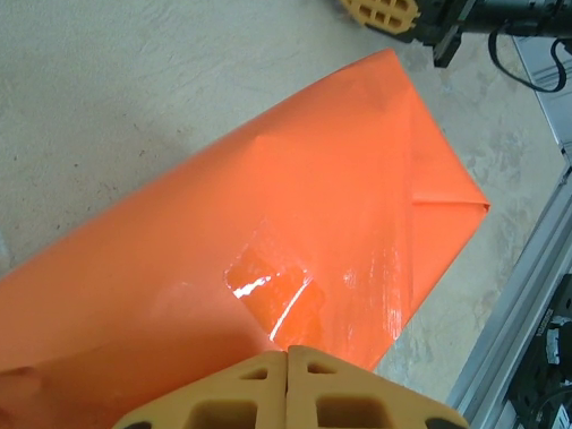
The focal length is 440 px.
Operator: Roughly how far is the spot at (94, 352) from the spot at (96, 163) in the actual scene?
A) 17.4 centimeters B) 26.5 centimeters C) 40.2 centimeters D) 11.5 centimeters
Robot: A
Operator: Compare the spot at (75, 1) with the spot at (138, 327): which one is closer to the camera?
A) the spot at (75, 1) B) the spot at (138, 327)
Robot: B
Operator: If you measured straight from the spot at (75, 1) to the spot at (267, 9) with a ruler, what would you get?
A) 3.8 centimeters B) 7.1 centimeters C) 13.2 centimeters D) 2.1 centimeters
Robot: C
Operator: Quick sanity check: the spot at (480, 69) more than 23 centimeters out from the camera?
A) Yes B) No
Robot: A
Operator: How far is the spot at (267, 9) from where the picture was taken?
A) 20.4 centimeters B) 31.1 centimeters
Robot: B
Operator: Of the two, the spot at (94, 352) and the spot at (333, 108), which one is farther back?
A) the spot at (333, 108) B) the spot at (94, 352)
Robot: A
